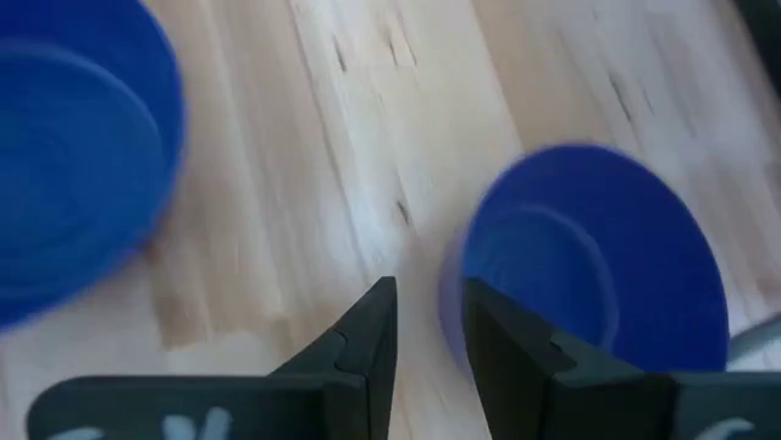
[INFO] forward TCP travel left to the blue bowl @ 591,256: 7 cm
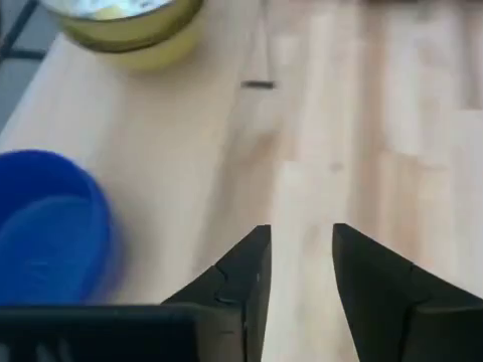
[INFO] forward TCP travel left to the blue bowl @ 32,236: 12 cm
